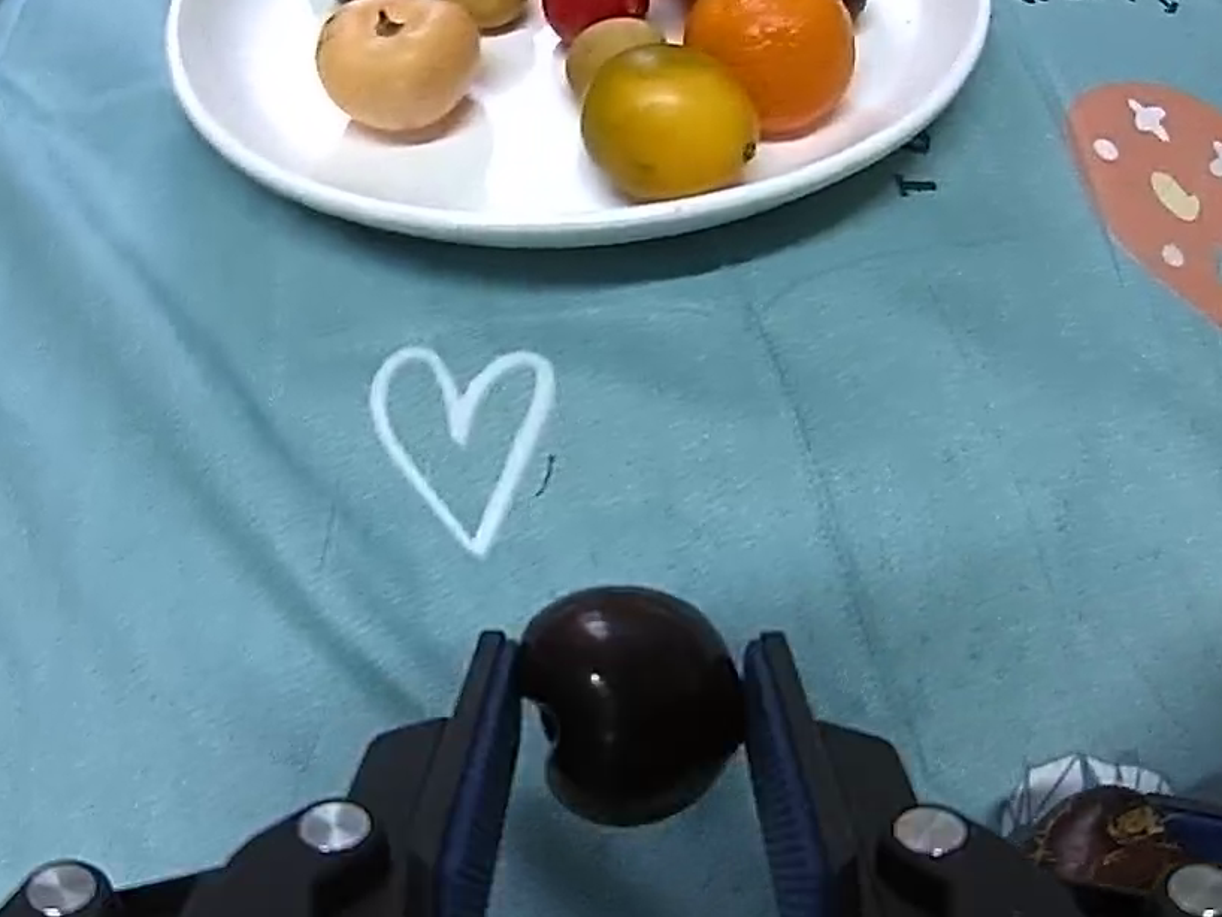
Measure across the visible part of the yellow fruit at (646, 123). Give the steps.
Actual span ~ 4.1 cm
Endpoints: (581, 135), (752, 106)
Span in pixels = sqrt((752 - 581)**2 + (135 - 106)**2) = 173 px
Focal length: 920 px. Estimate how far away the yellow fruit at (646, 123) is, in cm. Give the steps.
Distance = focal length * actual span / span in pixels = 920 * 4.1 / 173 = 21.8 cm
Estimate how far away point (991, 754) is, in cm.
17.1
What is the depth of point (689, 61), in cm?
20.4
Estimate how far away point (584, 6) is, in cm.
24.0
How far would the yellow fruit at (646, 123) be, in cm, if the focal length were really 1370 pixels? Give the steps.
Distance = focal length * actual span / span in pixels = 1370 * 4.1 / 173 = 32.5 cm
